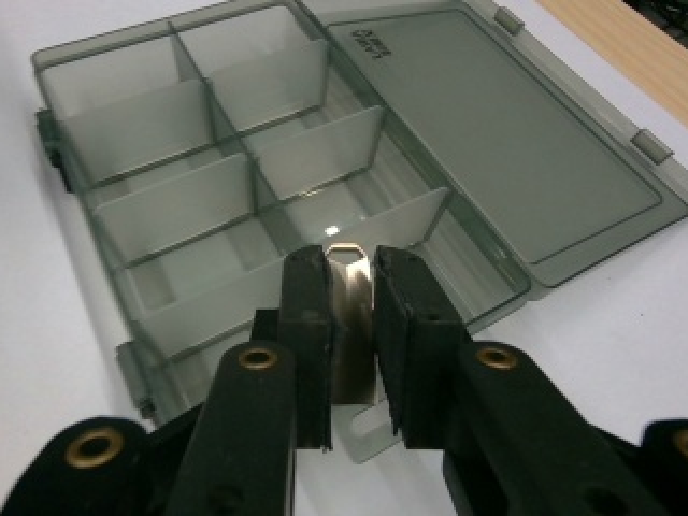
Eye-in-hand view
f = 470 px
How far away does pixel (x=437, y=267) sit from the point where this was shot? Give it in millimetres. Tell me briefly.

From the viewpoint of this photo, pixel (x=437, y=267) is 213 mm away.

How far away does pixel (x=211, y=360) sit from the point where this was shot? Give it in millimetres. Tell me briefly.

From the viewpoint of this photo, pixel (x=211, y=360) is 182 mm away.

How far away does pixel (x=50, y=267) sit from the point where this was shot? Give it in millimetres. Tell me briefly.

From the viewpoint of this photo, pixel (x=50, y=267) is 193 mm away.

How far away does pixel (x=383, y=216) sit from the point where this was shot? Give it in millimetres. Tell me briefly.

From the viewpoint of this photo, pixel (x=383, y=216) is 176 mm away.

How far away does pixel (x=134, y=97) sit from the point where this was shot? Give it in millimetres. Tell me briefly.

From the viewpoint of this photo, pixel (x=134, y=97) is 188 mm away.

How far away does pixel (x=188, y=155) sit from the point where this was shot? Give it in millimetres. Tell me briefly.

From the viewpoint of this photo, pixel (x=188, y=155) is 230 mm away.

